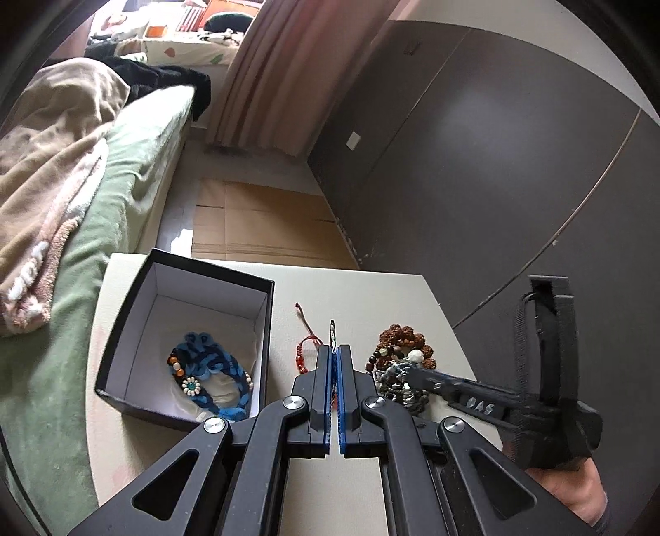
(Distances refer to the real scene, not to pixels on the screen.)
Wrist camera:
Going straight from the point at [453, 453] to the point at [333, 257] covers 104.3 centimetres.
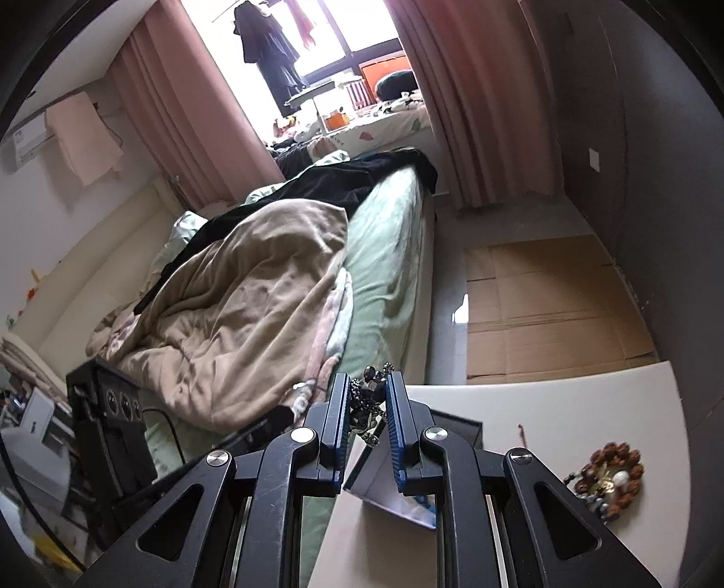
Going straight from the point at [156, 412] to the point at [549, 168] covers 190.2 centimetres.
